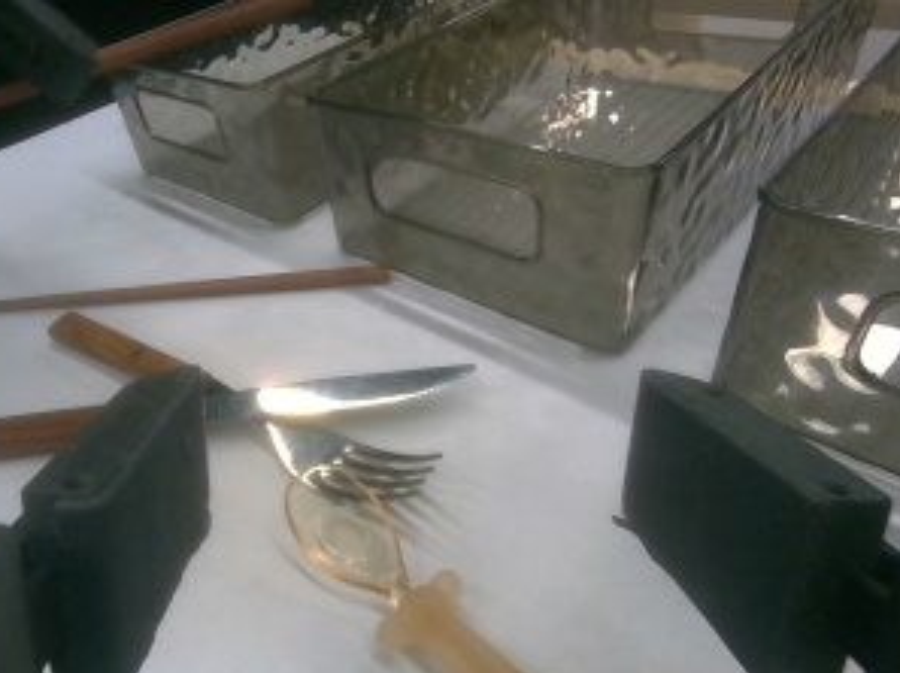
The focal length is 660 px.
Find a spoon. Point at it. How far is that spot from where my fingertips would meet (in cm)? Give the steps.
Where the fingertips would meet: pixel (408, 402), depth ≈ 11.2 cm
Spoon: pixel (340, 525), depth ≈ 20.9 cm
Forward = object depth - fingertip depth = 20.9 - 11.2 = 9.7 cm
Right of the fingertips ≈ -1.4 cm
Down from the fingertips ≈ 4.5 cm
Distance = √(forward² + right² + down²) = √(9.7² + (-1.4)² + 4.5²) = 10.8 cm
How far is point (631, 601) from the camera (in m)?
0.18
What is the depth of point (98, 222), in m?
0.39
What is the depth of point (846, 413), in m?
0.19
